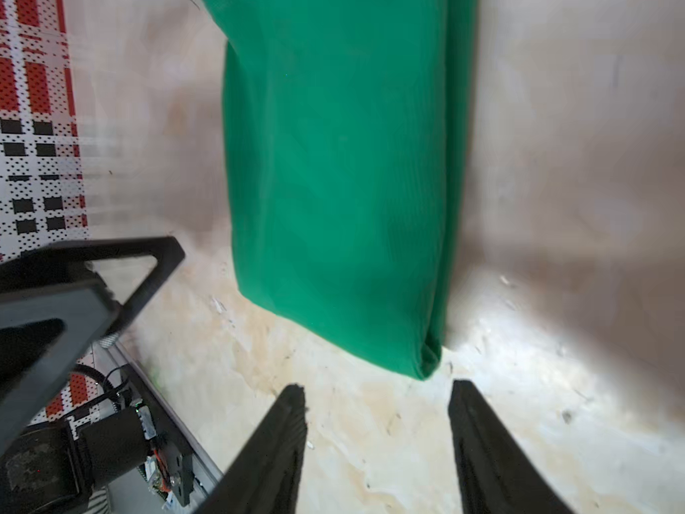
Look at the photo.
How far forward is the green cloth @ column 342, row 11, measured from the fingertips along where the gripper points?
That'd be 7.0 cm.
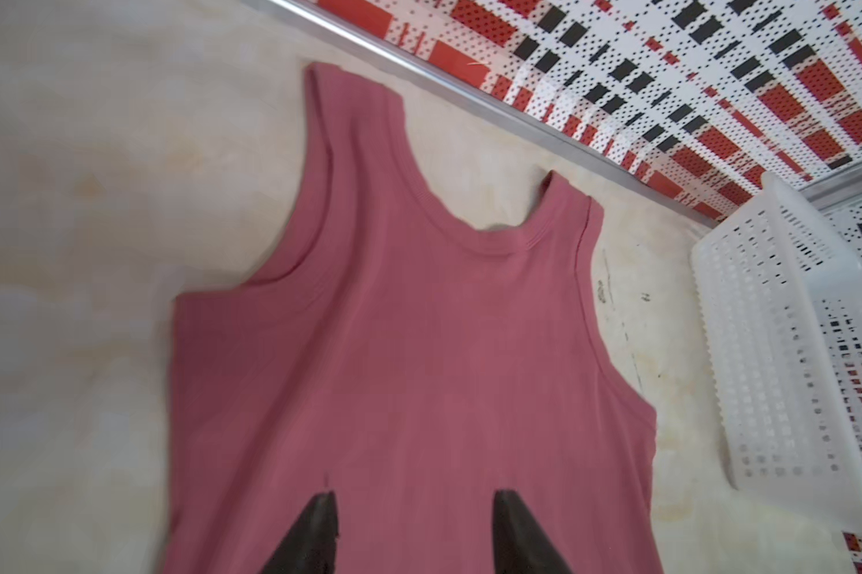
How far forward is the pink cloth @ column 400, row 372, measured from the fingertips along where the gripper points?
That'd be 13.7 cm.
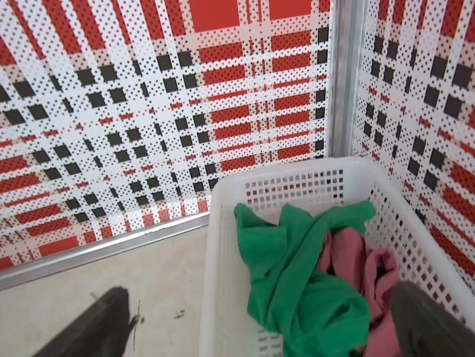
How far forward is the white basket @ column 241, row 353, measured from the fingertips along where the gripper points?
That'd be 12.0 cm.
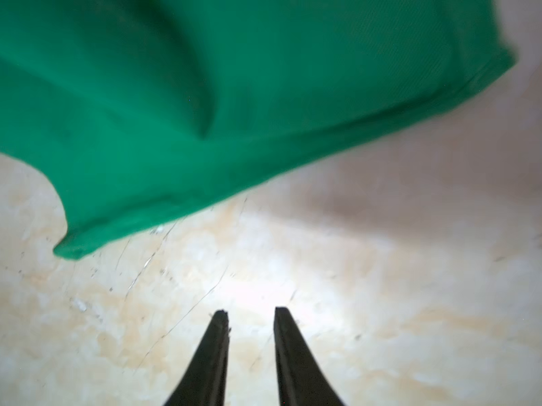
How far forward is the green cloth @ column 297, row 93, measured from the fingertips along where the gripper points?
That'd be 10.6 cm.
